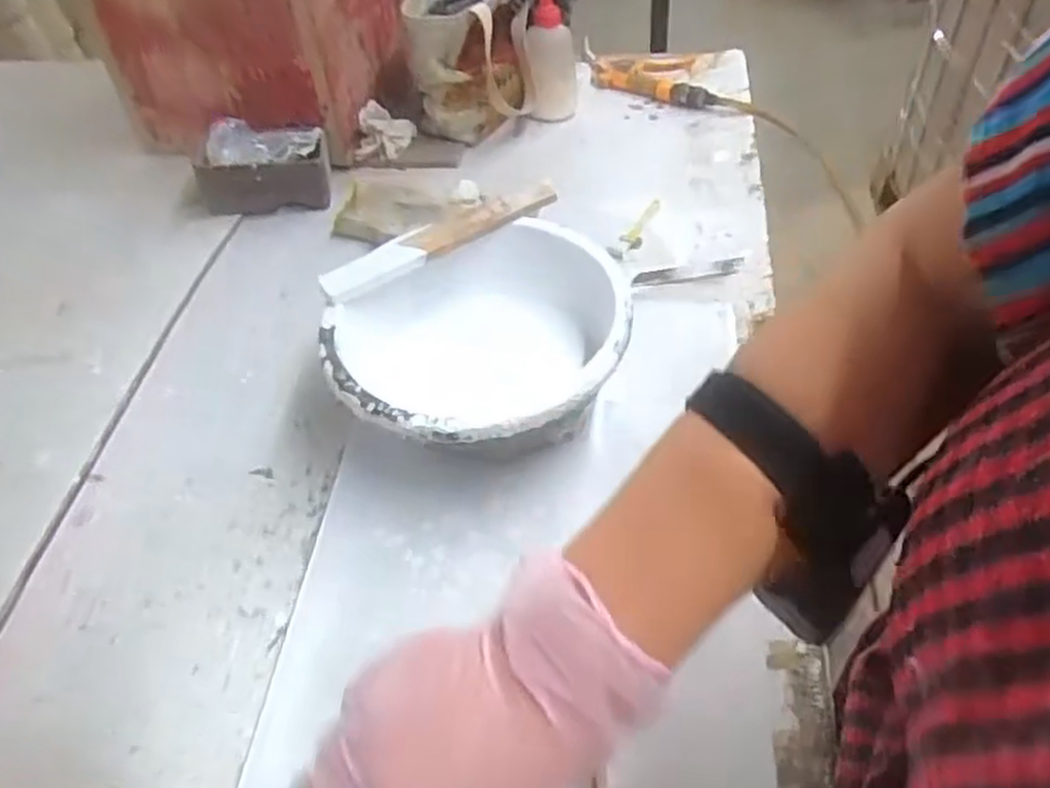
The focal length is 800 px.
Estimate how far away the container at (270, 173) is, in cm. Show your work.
Opposite edges: (192, 167), (330, 167)
Real size ≈ 13.9 cm
Size in the image = 330 − 192 = 138 px
Distance from the camera = focal length × real size ÷ size in the image = 800 × 13.9 ÷ 138 = 80.6 cm
